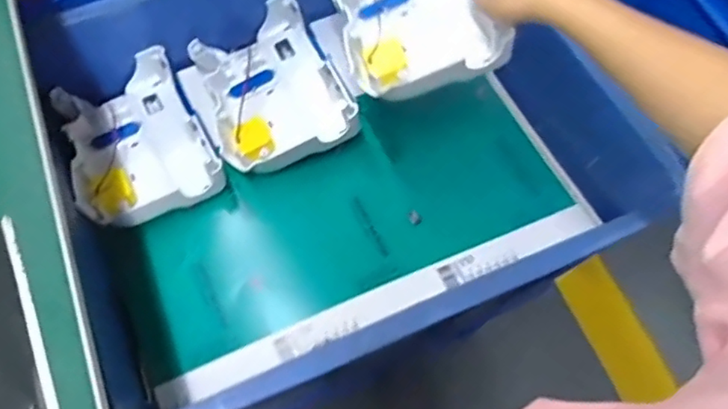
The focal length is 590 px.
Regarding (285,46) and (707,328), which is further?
(285,46)

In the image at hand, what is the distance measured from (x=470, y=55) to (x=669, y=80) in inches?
8.28

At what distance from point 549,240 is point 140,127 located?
17.57 inches

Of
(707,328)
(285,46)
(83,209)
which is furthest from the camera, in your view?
(285,46)

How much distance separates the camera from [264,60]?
0.67 meters

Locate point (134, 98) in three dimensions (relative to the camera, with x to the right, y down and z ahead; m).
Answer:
(-0.268, -0.123, 0.650)

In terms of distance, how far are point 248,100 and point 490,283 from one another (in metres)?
0.32

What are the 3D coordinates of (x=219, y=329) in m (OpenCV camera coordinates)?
(-0.147, 0.124, 0.574)

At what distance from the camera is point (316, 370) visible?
46.2 cm

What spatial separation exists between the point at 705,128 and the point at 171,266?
0.45m

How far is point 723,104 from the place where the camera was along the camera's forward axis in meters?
0.40

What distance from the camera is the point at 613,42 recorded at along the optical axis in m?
0.45

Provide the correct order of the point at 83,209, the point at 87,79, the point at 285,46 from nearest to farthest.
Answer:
the point at 83,209 < the point at 87,79 < the point at 285,46

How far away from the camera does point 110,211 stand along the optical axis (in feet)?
1.79

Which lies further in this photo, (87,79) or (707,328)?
(87,79)

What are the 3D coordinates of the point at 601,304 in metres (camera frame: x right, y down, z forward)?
(0.436, 0.190, 1.220)

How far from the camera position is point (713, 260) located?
0.34m

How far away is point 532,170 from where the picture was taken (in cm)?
67.7

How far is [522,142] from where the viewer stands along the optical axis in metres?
0.69

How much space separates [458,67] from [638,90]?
6.43 inches

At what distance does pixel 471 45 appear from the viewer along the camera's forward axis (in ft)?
2.00

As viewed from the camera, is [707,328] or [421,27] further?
[421,27]

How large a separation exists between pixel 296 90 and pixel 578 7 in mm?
296
